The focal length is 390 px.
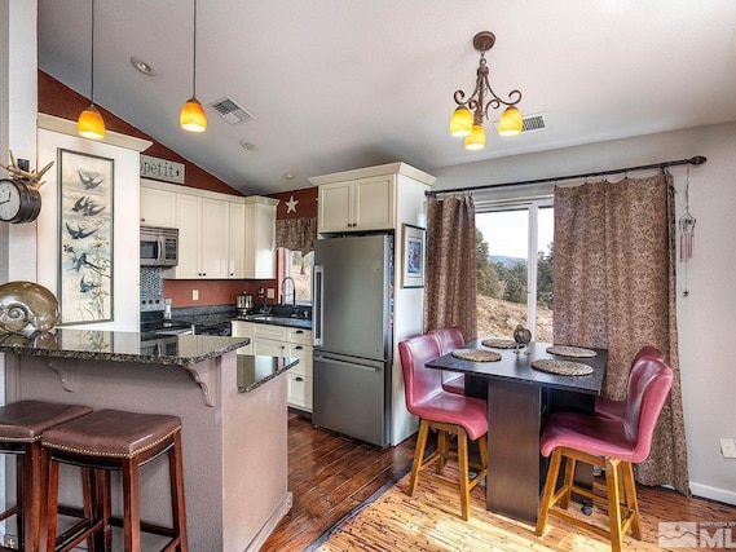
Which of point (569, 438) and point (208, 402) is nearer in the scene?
point (208, 402)

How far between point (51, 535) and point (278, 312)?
136 inches

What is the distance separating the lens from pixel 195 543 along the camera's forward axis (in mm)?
1699

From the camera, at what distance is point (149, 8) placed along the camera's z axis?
2561mm

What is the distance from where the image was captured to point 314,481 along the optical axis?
107 inches

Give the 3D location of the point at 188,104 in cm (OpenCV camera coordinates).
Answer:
(-95, -91, 202)

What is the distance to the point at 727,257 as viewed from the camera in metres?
2.63

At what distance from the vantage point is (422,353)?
109 inches

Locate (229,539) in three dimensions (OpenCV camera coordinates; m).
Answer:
(-0.61, 1.16, 1.70)

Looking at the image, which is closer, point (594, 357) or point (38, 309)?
point (38, 309)

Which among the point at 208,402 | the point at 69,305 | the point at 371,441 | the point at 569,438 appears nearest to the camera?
the point at 208,402

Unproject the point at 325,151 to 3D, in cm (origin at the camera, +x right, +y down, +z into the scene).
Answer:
(-42, -122, 382)

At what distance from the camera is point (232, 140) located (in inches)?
155

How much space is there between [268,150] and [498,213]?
7.71ft

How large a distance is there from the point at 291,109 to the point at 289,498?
2.90 metres

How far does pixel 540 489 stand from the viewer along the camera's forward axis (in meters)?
2.39

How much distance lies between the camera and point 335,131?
11.3ft

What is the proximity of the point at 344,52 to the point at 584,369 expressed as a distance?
2.47 m

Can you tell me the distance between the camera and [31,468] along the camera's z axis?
145 cm

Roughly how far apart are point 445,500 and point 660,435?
5.04 ft

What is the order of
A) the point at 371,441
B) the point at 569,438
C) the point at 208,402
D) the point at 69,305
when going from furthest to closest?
the point at 371,441, the point at 69,305, the point at 569,438, the point at 208,402

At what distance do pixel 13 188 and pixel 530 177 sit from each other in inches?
135
